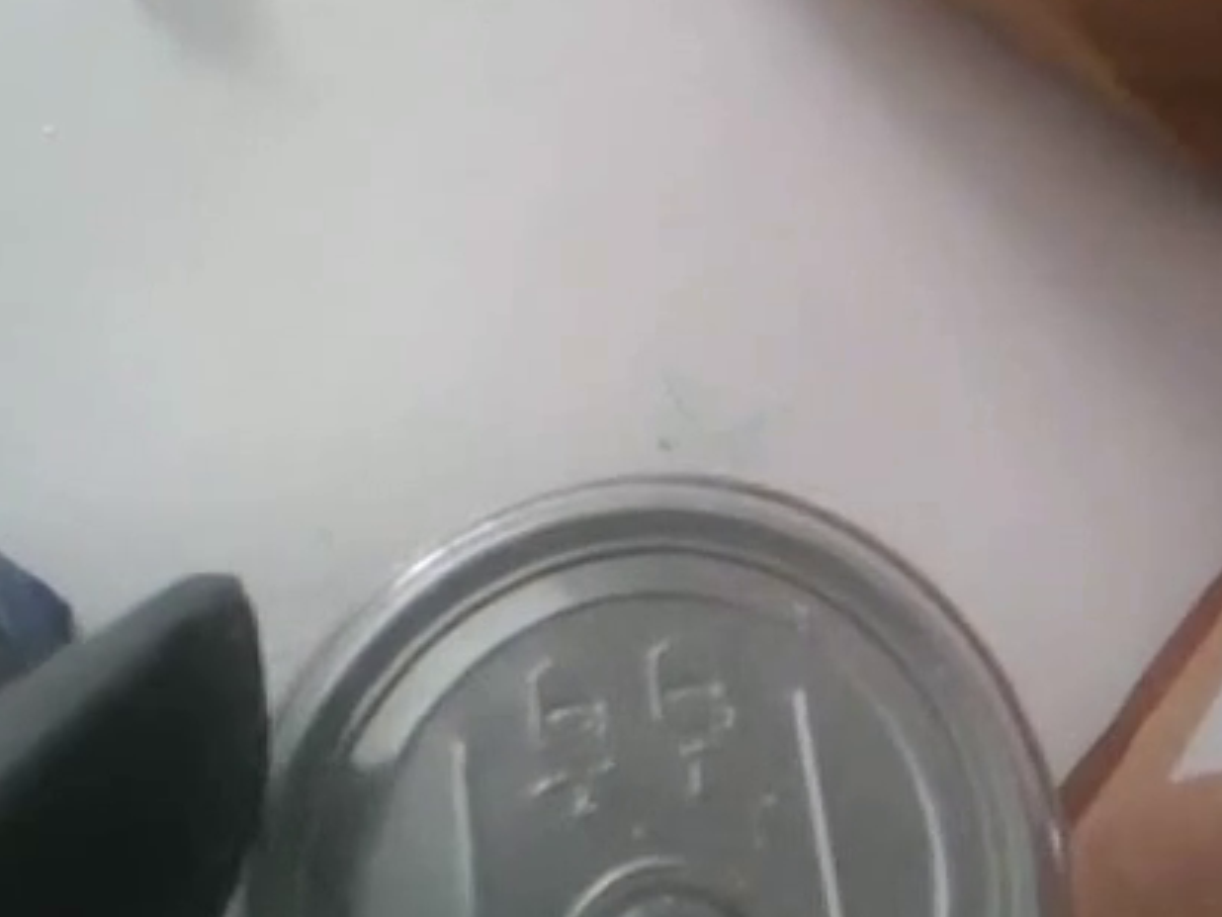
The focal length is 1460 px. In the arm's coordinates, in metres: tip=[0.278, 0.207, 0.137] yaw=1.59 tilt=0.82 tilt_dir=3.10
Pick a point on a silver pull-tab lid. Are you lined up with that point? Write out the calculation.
Silver pull-tab lid: pixel (665, 814)
Going straight down, the gripper lands at: (776, 737)
Offset right in the picture ≈ -0.009 m
Offset up in the picture ≈ -0.007 m
Picture right, in the arm's axes = (cos(yaw), sin(yaw)) = (cos(1.59), sin(1.59)) = (-0.019, 1.000)
Picture up, in the arm's axes = (-sin(yaw), cos(yaw)) = (-1.000, -0.019)
Move = offset right × picture right + offset up × picture up = -0.009 × (-0.019, 1.000) + (-0.007) × (-1.000, -0.019) = (0.007, -0.009) m
Target = tip + move = (0.278, 0.207) + (0.007, -0.009) = (0.285, 0.198) m
Length of the move = √(0.007² + (-0.009)²) = 0.011 m
Lined up (within 0.02 m)? 0.011 < 0.02, so yes
